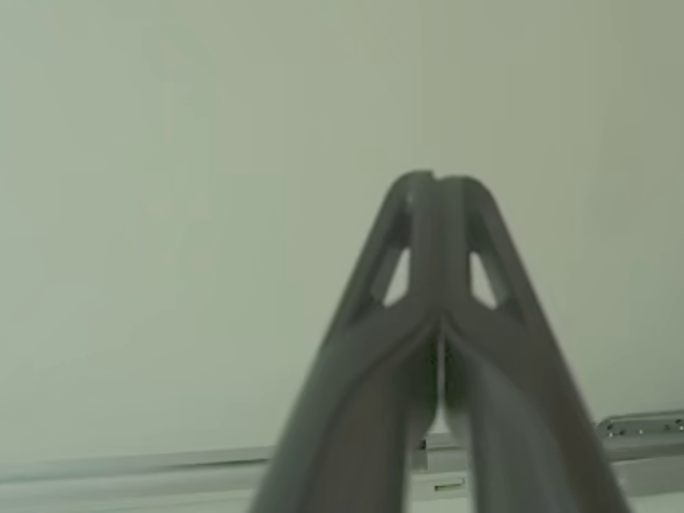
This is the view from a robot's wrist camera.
What distance separates pixel (596,45) from the camera (cm)? Digits only.
78.2
Depth estimate for pixel (418,129), please. Give it in cm. Digits only.
84.7
What's the distance from my viewpoint to pixel (555,172) (cm)? Digits only.
87.8
